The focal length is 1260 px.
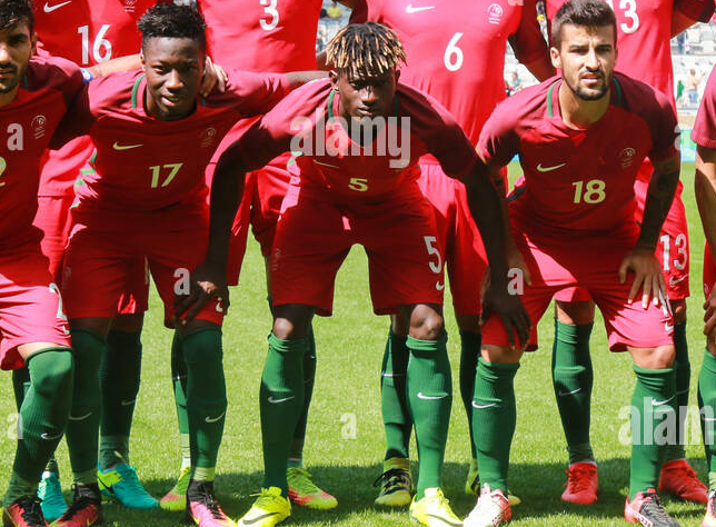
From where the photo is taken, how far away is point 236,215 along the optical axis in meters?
5.29

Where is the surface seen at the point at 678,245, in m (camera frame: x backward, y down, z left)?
(-5.58, -0.08, -1.41)

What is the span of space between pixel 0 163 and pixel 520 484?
2647 millimetres

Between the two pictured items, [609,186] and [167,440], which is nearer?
[609,186]

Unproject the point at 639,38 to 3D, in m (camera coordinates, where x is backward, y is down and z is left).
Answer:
(-5.62, -1.01, -1.26)

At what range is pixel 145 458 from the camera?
6113mm

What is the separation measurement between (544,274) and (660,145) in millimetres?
709

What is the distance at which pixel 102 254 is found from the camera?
512 cm

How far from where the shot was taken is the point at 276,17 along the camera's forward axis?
219 inches

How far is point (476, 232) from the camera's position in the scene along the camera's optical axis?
5493 millimetres

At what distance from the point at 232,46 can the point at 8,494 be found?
6.93 feet

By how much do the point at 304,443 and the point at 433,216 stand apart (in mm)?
1452

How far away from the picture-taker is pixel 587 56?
4.82 metres

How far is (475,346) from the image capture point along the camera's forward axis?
5785 millimetres

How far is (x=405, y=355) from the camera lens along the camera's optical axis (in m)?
5.64

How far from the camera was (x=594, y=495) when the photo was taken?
537cm

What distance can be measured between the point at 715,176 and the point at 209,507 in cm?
244

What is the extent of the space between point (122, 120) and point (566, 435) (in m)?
2.30

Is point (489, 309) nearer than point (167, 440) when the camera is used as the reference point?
Yes

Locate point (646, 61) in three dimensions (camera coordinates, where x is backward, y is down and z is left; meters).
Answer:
(-5.64, -0.90, -1.29)

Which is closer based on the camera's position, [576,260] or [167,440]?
[576,260]
